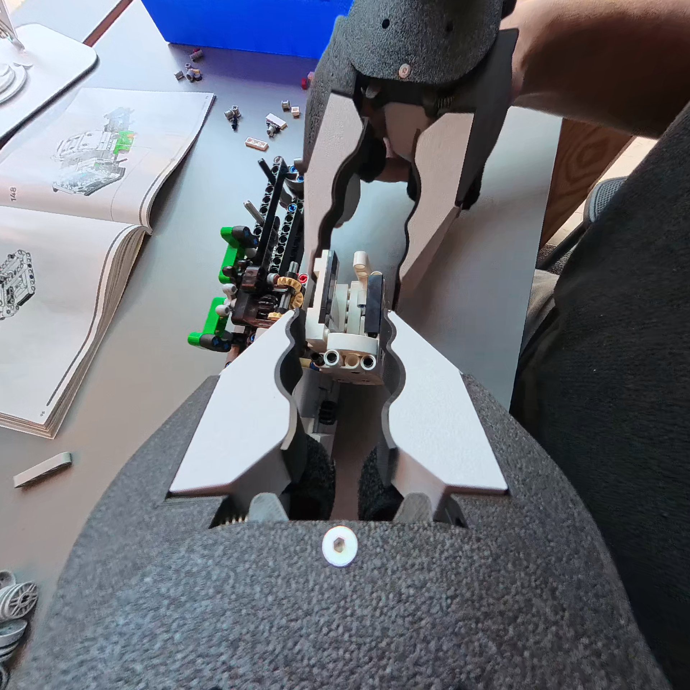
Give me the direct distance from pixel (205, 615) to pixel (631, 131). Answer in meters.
0.367 meters

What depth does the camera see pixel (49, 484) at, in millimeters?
212 millimeters

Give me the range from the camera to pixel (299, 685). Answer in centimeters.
3.7 centimeters

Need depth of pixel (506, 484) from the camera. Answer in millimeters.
64 millimeters

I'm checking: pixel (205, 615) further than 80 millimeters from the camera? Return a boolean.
false

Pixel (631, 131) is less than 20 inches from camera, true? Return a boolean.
true

